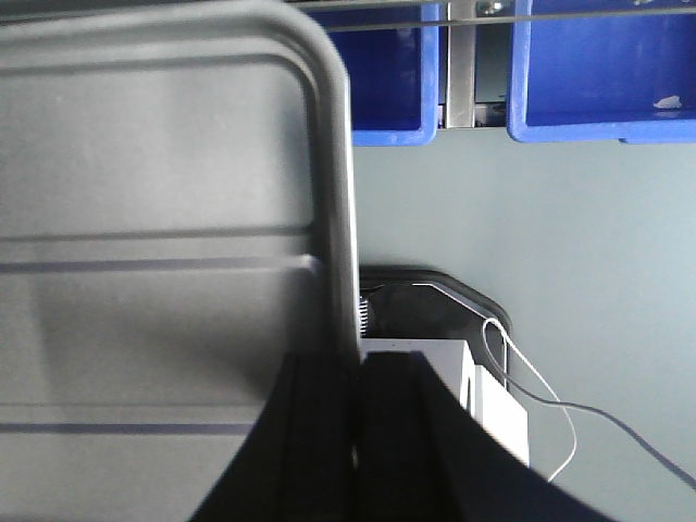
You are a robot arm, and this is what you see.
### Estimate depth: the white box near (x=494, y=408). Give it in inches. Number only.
35.4

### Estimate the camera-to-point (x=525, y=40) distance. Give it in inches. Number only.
23.3

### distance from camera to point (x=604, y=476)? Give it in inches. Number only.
43.2

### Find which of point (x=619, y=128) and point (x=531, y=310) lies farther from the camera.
point (x=531, y=310)

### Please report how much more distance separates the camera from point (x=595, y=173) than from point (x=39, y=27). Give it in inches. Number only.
32.7

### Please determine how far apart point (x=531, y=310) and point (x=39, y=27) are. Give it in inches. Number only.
38.1

